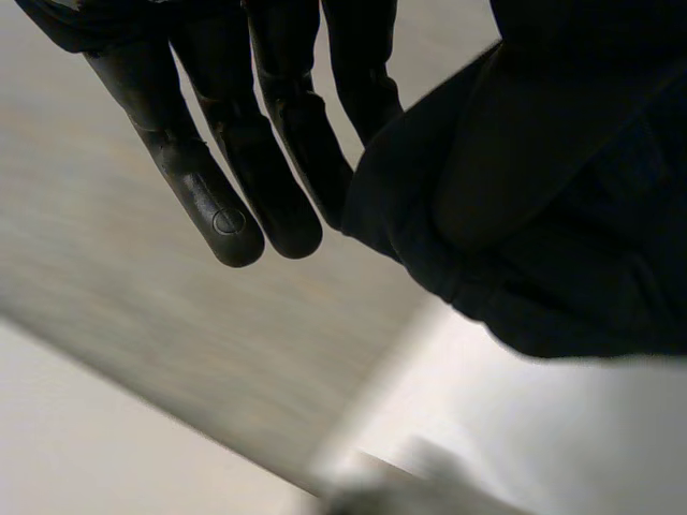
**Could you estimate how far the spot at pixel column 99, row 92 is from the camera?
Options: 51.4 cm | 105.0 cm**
51.4 cm

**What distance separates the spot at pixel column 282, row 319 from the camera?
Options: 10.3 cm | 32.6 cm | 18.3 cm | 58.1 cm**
58.1 cm

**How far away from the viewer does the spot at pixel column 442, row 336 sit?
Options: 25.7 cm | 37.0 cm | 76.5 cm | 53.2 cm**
53.2 cm

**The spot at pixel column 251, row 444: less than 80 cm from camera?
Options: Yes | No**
Yes

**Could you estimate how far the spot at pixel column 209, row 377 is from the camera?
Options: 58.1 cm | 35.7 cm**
58.1 cm

